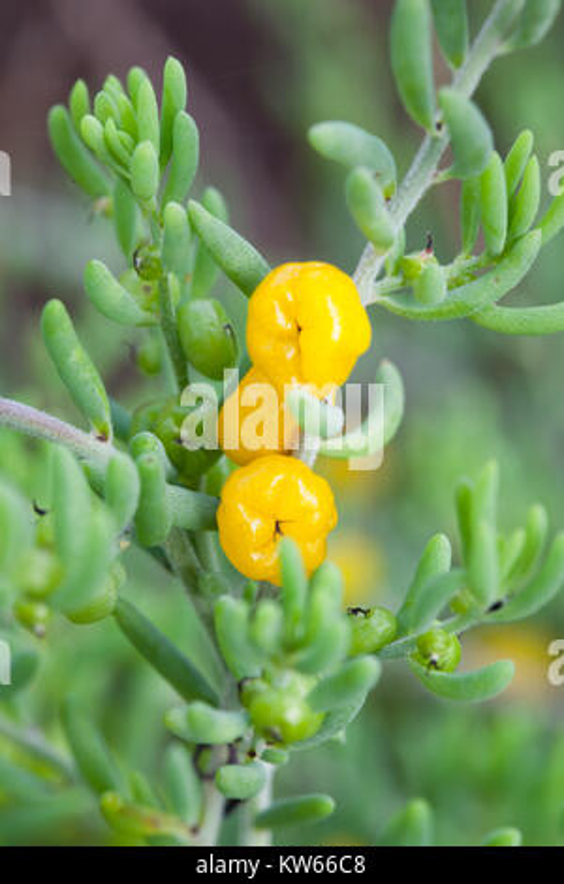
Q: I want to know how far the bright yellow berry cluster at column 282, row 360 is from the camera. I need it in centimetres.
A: 8.7cm
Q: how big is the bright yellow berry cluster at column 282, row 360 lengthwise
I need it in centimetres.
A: 1.8cm
